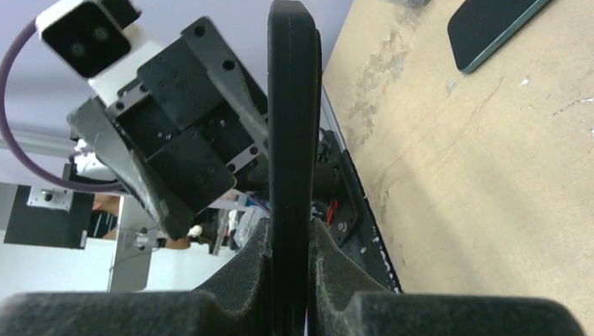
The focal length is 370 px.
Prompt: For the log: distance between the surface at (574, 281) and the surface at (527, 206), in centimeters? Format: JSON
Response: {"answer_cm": 5.9}

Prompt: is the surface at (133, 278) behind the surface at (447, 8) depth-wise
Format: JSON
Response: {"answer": true}

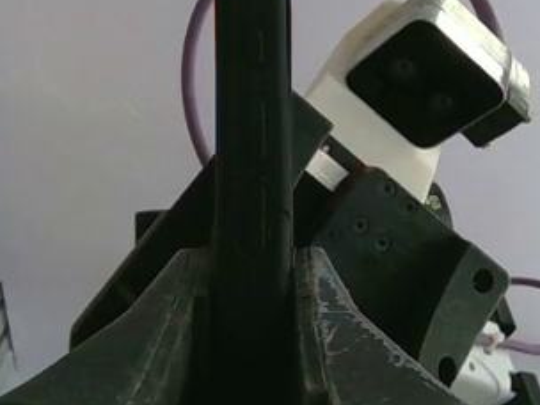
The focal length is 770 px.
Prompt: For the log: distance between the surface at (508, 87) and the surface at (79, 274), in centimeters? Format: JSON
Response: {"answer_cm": 63.5}

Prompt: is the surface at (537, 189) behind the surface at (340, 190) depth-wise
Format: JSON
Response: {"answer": true}

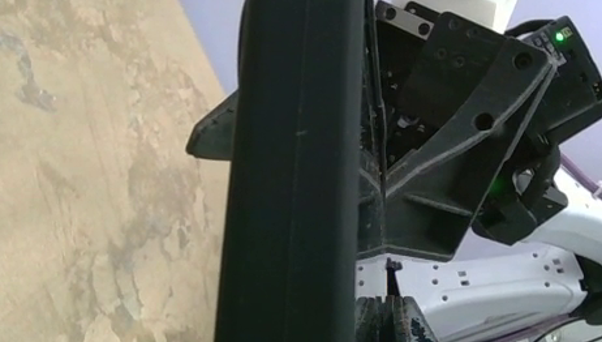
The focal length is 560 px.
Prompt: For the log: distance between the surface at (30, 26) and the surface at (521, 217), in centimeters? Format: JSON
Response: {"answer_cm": 38.0}

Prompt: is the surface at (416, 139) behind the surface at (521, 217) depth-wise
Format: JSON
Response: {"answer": false}

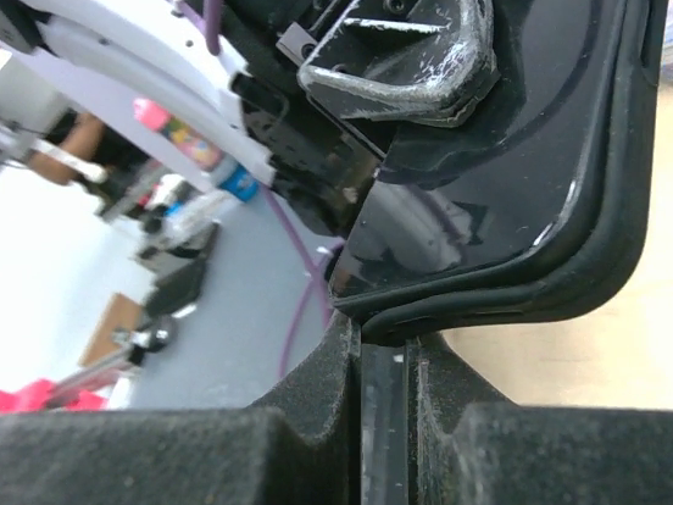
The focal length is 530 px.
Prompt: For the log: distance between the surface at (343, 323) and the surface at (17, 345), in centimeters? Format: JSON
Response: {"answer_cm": 290.4}

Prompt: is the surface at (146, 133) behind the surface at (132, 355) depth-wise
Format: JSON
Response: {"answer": true}

